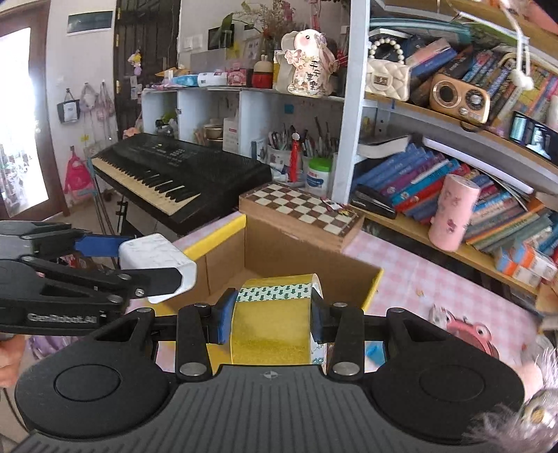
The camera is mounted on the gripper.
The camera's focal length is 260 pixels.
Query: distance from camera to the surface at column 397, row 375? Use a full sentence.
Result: The z-distance from the camera to the surface at column 397, row 375 is 5.0 cm.
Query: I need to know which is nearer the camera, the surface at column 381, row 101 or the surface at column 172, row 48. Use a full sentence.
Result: Between the surface at column 172, row 48 and the surface at column 381, row 101, the nearer to the camera turns out to be the surface at column 381, row 101.
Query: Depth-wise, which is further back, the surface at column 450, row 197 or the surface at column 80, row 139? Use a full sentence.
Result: Of the two, the surface at column 450, row 197 and the surface at column 80, row 139, the farther is the surface at column 80, row 139.
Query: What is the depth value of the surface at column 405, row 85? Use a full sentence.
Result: The distance from the camera to the surface at column 405, row 85 is 43.1 cm.
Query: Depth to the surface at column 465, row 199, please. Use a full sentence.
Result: From the viewpoint of this photo, the surface at column 465, row 199 is 42.6 cm away.
